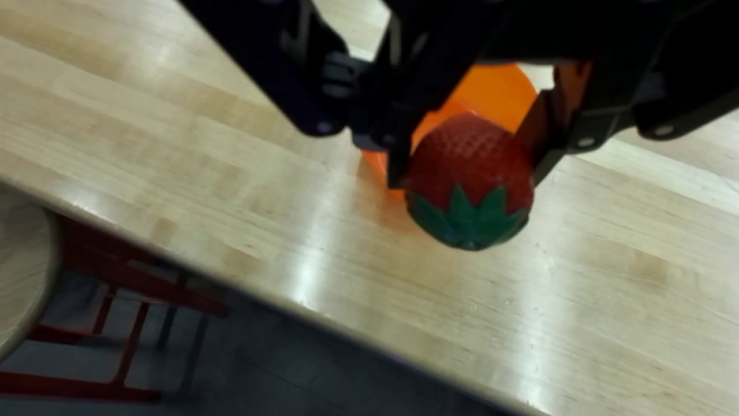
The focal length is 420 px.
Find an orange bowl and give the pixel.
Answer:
[499, 93]

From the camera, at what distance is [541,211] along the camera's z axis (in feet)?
1.067

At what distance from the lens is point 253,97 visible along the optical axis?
362mm

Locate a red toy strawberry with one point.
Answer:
(470,156)

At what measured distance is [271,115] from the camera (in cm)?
35.7
